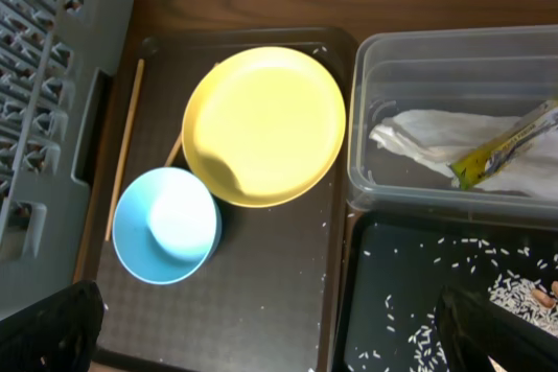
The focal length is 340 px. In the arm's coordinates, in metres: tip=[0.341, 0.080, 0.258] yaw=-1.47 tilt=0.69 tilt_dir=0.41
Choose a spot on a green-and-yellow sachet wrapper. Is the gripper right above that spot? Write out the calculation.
Green-and-yellow sachet wrapper: at (484, 162)
Spot straight below the gripper: (330, 277)
Offset right in the picture ~ 0.141 m
Offset up in the picture ~ 0.100 m
Picture right, in the arm's axes = (cos(yaw), sin(yaw)) = (cos(-1.47), sin(-1.47)) = (0.101, -0.995)
Picture up, in the arm's axes = (-sin(yaw), cos(yaw)) = (0.995, 0.101)
Move = offset right * picture right + offset up * picture up = 0.141 * (0.101, -0.995) + 0.100 * (0.995, 0.101) = (0.114, -0.130) m
Goal = tip + move = (0.341, 0.080) + (0.114, -0.130) = (0.455, -0.050) m
Distance to move = sqrt(0.114**2 + (-0.130)**2) = 0.173 m
Lined up (within 0.02 m)? 0.173 >= 0.02, so no
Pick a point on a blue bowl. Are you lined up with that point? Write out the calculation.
Blue bowl: at (166, 228)
Spot straight below the gripper: (330, 277)
Offset right in the picture ~ -0.186 m
Offset up in the picture ~ 0.054 m
Picture right, in the arm's axes = (cos(yaw), sin(yaw)) = (cos(-1.47), sin(-1.47)) = (0.101, -0.995)
Picture up, in the arm's axes = (-sin(yaw), cos(yaw)) = (0.995, 0.101)
Move = offset right * picture right + offset up * picture up = -0.186 * (0.101, -0.995) + 0.054 * (0.995, 0.101) = (0.035, 0.191) m
Goal = tip + move = (0.341, 0.080) + (0.035, 0.191) = (0.376, 0.271) m
Distance to move = sqrt(0.035**2 + 0.191**2) = 0.194 m
Lined up (within 0.02 m)? 0.194 >= 0.02, so no
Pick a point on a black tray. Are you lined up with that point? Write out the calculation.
Black tray: at (238, 322)
Spot straight below the gripper: (330, 277)
Offset right in the picture ~ -0.097 m
Offset up in the picture ~ -0.047 m
Picture right, in the arm's axes = (cos(yaw), sin(yaw)) = (cos(-1.47), sin(-1.47)) = (0.101, -0.995)
Picture up, in the arm's axes = (-sin(yaw), cos(yaw)) = (0.995, 0.101)
Move = offset right * picture right + offset up * picture up = -0.097 * (0.101, -0.995) + (-0.047) * (0.995, 0.101) = (-0.057, 0.092) m
Goal = tip + move = (0.341, 0.080) + (-0.057, 0.092) = (0.284, 0.172) m
Distance to move = sqrt((-0.057)**2 + 0.092**2) = 0.108 m
Lined up (within 0.02 m)? 0.108 >= 0.02, so no
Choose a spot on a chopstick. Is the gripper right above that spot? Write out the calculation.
Chopstick: at (140, 62)
Spot straight below the gripper: (330, 277)
Offset right in the picture ~ -0.237 m
Offset up in the picture ~ 0.274 m
Picture right, in the arm's axes = (cos(yaw), sin(yaw)) = (cos(-1.47), sin(-1.47)) = (0.101, -0.995)
Picture up, in the arm's axes = (-sin(yaw), cos(yaw)) = (0.995, 0.101)
Move = offset right * picture right + offset up * picture up = -0.237 * (0.101, -0.995) + 0.274 * (0.995, 0.101) = (0.249, 0.263) m
Goal = tip + move = (0.341, 0.080) + (0.249, 0.263) = (0.590, 0.343) m
Distance to move = sqrt(0.249**2 + 0.263**2) = 0.362 m
Lined up (within 0.02 m)? 0.362 >= 0.02, so no
